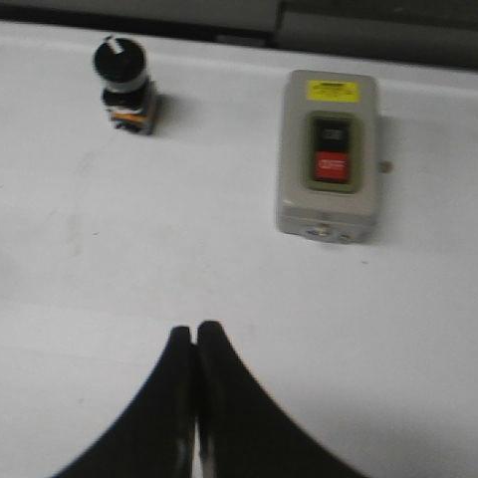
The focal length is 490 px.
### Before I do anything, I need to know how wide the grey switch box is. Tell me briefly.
The grey switch box has a width of 59 mm.

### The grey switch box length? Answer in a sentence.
In the real world, the longest dimension of the grey switch box is about 109 mm.

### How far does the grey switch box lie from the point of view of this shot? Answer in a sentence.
The scene depth at the grey switch box is 297 mm.

